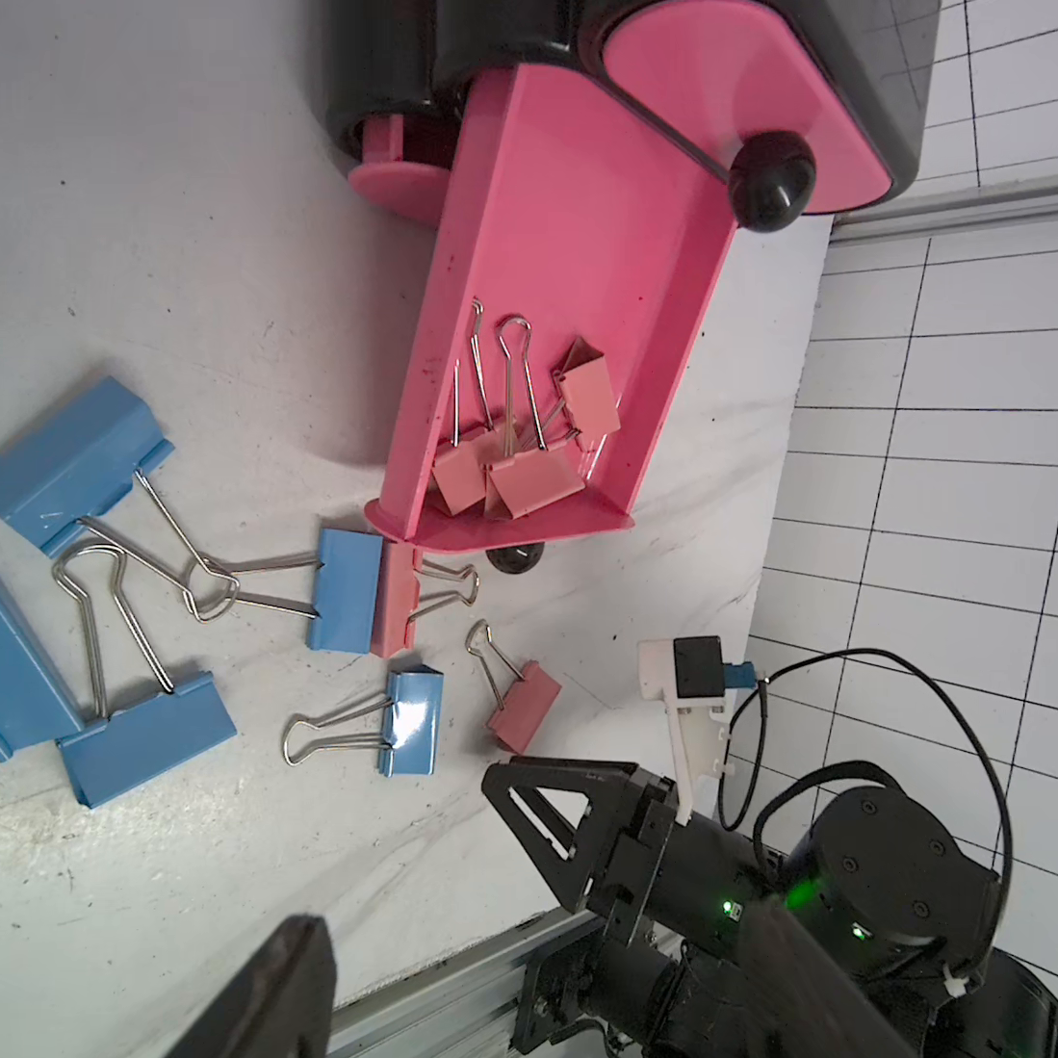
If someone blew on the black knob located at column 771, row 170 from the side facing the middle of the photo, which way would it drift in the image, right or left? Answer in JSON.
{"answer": "right"}
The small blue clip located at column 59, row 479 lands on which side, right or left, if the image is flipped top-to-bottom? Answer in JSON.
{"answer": "left"}
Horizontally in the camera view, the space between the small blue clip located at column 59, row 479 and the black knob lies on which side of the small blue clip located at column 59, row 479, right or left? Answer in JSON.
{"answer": "right"}
